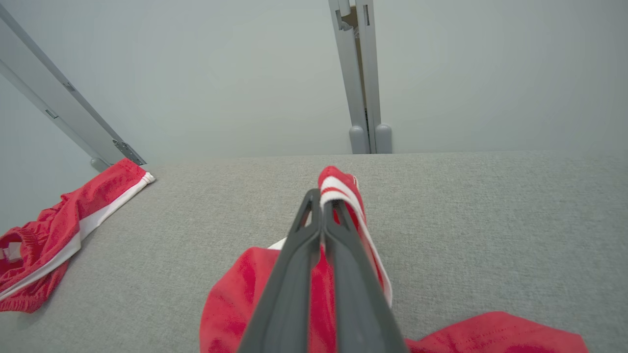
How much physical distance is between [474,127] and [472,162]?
0.301m

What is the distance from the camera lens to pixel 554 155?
28.0 centimetres

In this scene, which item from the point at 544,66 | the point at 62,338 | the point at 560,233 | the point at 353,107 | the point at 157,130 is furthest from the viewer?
the point at 157,130

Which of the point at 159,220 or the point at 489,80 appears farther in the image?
the point at 489,80

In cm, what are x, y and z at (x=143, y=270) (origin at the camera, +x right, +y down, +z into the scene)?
(-21.2, 11.8, 29.3)

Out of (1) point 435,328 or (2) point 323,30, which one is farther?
(2) point 323,30

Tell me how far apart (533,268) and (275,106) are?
598 mm

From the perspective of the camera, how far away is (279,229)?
286mm

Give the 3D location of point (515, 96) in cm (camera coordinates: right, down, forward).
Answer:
(39.7, -15.6, 46.9)

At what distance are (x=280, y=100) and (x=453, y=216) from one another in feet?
1.671

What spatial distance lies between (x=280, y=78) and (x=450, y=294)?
548 mm

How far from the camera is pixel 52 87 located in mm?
782

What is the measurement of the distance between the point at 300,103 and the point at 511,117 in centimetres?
46.9

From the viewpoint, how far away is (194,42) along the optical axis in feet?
1.895

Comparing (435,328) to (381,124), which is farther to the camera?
(381,124)

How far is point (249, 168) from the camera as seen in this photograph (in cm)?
40.3

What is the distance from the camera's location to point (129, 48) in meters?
0.638

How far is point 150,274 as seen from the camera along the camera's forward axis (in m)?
0.285

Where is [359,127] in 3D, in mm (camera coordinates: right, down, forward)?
(114, -125, 625)

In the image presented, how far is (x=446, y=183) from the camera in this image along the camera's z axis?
28.3cm

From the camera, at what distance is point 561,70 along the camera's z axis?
415 mm

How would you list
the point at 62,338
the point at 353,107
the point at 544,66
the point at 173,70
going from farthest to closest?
the point at 173,70
the point at 353,107
the point at 544,66
the point at 62,338

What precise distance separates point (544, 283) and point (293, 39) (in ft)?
1.801
